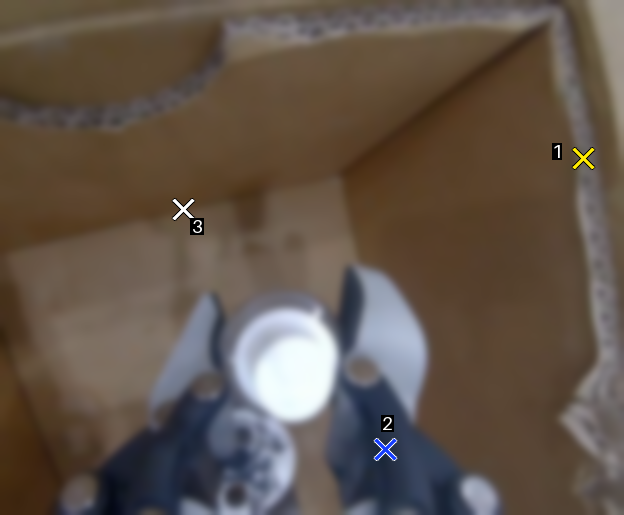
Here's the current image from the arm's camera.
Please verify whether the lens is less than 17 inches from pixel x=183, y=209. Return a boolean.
True
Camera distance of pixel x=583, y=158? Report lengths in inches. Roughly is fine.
Around 4 inches.
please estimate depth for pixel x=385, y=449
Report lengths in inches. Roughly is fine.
Around 3 inches.
